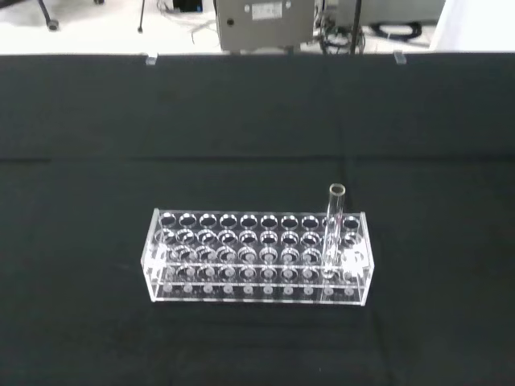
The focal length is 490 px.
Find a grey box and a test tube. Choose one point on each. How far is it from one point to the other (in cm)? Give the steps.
Grey box: at (251, 24), depth ≈ 206.8 cm
Test tube: at (336, 189), depth ≈ 50.6 cm
Difference across the image ≈ 71.5 cm
Depth difference = 206.8 - 50.6 = 156.2 cm
Straight-line distance = √(difference across the image² + depth difference²) = √(71.5² + 156.2²) = 171.8 cm
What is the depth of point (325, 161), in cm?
75.7
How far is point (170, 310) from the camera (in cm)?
56.4
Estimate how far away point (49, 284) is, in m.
0.592
